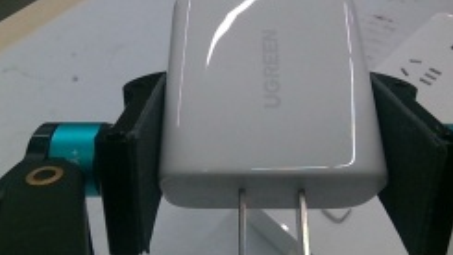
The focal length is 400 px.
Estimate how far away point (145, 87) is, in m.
0.097
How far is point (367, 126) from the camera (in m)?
0.091
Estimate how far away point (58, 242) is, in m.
0.054
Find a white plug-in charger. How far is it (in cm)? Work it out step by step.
Location: (270, 124)
Endpoints: (167, 99), (372, 99)
Span in the image = 372 - 167 = 205 px
True span ≈ 4.9 cm
Distance = focal length · true span / span in the image = 400 · 4.9 / 205 = 9.6 cm
